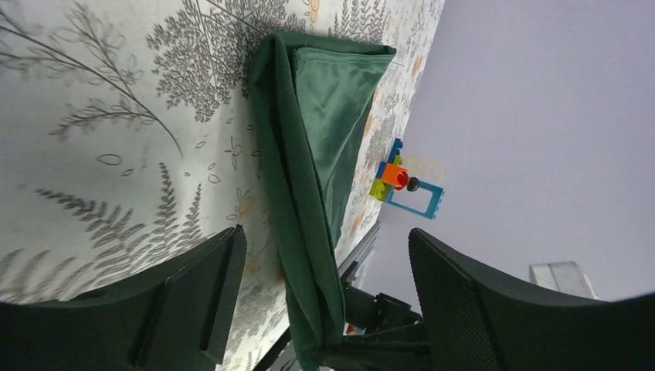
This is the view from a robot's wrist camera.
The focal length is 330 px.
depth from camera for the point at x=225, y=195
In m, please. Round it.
0.18 metres.

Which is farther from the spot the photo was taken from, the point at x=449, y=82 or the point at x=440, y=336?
The point at x=449, y=82.

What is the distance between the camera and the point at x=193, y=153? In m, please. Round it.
0.15 metres.

